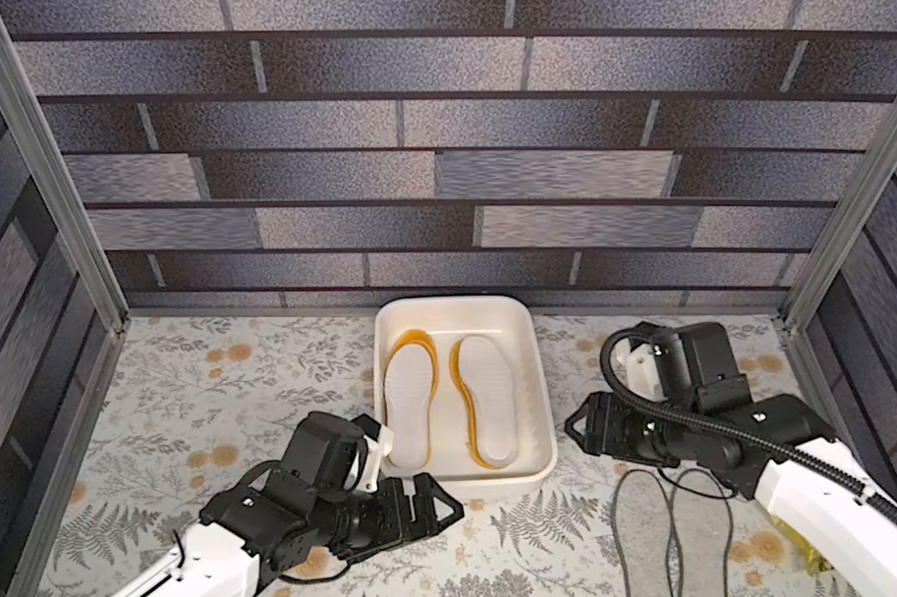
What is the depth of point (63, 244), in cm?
111.5
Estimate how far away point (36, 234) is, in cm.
104.8
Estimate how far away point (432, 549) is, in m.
0.95
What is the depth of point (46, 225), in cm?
107.7
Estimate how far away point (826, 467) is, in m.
0.53
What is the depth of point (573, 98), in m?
0.99
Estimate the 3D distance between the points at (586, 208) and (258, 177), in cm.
50.8
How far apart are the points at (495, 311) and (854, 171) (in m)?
0.57
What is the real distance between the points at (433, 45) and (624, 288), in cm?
54.0
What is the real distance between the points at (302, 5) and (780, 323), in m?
0.94
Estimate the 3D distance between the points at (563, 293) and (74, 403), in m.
0.85
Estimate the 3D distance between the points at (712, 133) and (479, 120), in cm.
33.8
